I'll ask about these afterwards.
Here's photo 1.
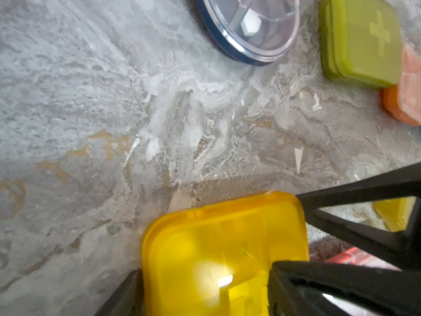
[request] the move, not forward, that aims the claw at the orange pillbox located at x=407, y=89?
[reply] 19.5 cm right, then 6.1 cm up
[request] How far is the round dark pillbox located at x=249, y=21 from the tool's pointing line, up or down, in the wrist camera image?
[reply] 10.4 cm up
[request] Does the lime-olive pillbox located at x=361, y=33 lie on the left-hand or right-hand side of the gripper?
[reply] Right
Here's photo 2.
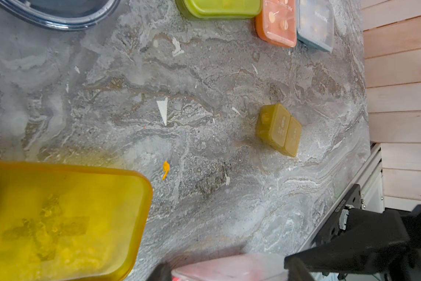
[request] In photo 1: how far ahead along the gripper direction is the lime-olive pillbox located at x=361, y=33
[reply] 11.5 cm
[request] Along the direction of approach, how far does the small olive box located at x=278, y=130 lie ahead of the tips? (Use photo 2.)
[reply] 17.2 cm
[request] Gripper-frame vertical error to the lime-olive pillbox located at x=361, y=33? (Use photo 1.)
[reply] 10.2 cm up
